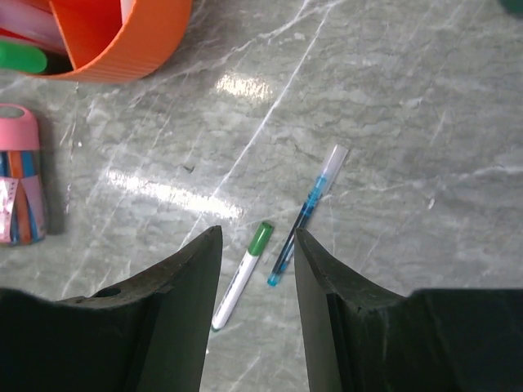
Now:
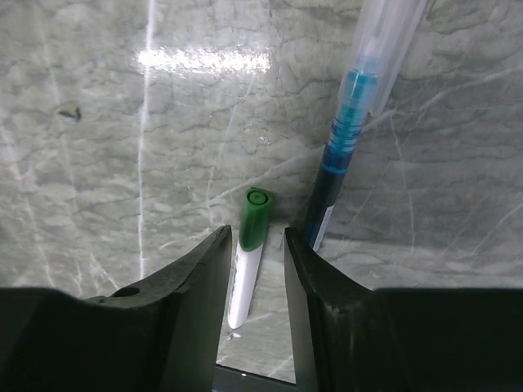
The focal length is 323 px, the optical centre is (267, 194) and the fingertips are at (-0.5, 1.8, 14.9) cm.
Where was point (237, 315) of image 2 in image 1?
[222, 317]
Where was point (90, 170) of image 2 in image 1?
[175, 199]
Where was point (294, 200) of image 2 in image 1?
[282, 232]
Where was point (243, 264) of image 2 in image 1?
[245, 267]
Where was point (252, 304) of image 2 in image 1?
[233, 311]
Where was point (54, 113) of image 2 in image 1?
[179, 166]
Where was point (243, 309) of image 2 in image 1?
[227, 313]
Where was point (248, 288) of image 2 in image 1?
[238, 293]
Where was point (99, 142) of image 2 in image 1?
[193, 185]
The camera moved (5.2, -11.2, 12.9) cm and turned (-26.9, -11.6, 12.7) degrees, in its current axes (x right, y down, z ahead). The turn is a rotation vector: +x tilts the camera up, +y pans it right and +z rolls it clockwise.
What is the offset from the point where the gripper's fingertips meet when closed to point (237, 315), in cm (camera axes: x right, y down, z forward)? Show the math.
In image 1: (222, 317)
Lens distortion: small
With the camera's turn undone = (222, 317) rotated by (26.9, 11.6, -12.7) degrees = (299, 160)
Parallax in y = 160 - 315 = -155 px
Pixels from centre = 160 - 194 = -34 px
Depth = (focal length * move down - pixels from centre * move ahead) / parallax = (323 * (-11.2) - (-34) * 12.9) / (-155) = (-3617.6 - (-438.6)) / (-155) = -3179 / (-155) = 20.5 cm
Right of the camera = (x - centre x) * depth / focal length = (237 - 267) * 20.5 / 323 = -1.9 cm
Down from the camera = (y - centre y) * depth / focal length = (315 - 194) * 20.5 / 323 = 7.7 cm
Offset = (right, down, depth) - fingertips = (-1.9, 7.7, 20.5) - (-0.5, 1.8, 14.9) = (-1.4, 5.9, 5.6) cm
If I closed now, would that point be between the fingertips? no
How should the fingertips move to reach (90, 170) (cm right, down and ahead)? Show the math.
In image 1: (175, 199)
Lens distortion: small
With the camera's turn undone = (175, 199) rotated by (26.9, 11.6, -12.7) degrees = (224, 55)
Parallax in x = 224 - 90 = 134 px
Pixels from centre = 224 - 267 = -43 px
Depth = (focal length * move right - pixels from centre * move ahead) / parallax = (323 * 5.2 - (-43) * 12.9) / 134 = (1679.6 - (-554.7)) / 134 = 2234.3 / 134 = 16.7 cm
Right of the camera ~ -9.3 cm
Down from the camera ~ -1.3 cm
Offset = (right, down, depth) - fingertips = (-9.3, -1.3, 16.7) - (-0.5, 1.8, 14.9) = (-8.8, -3.1, 1.8) cm
If I closed now, would that point be between the fingertips? no
